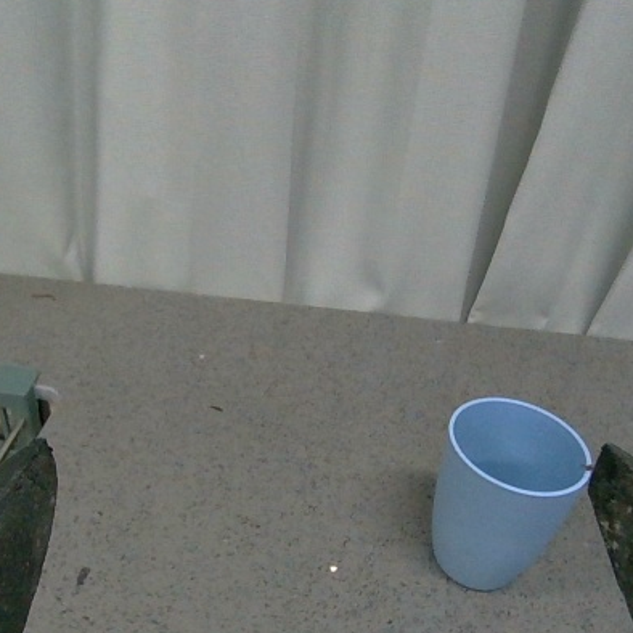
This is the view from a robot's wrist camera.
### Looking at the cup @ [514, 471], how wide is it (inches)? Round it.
3 in

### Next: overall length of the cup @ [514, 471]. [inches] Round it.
5 in

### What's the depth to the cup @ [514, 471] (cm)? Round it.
41 cm

